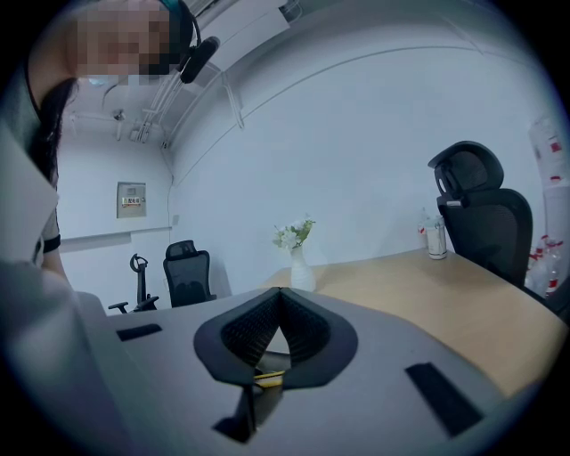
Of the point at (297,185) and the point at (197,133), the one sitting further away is the point at (197,133).
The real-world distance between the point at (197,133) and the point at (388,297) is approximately two hundred forty-four centimetres.
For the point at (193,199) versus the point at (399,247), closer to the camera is the point at (399,247).
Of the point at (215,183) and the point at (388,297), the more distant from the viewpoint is the point at (215,183).
